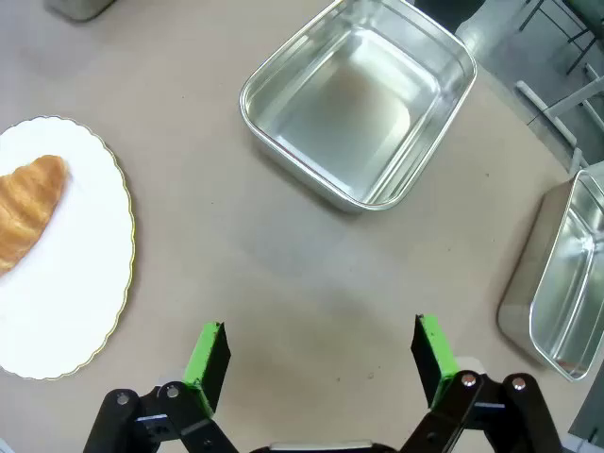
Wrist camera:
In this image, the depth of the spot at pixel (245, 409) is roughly 23.4 cm.
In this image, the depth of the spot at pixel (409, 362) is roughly 25.4 cm.
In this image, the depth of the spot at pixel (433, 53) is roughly 26.3 cm.
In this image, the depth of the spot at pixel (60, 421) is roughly 20.9 cm.
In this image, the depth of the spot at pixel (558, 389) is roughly 27.1 cm.
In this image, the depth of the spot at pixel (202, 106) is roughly 25.9 cm.
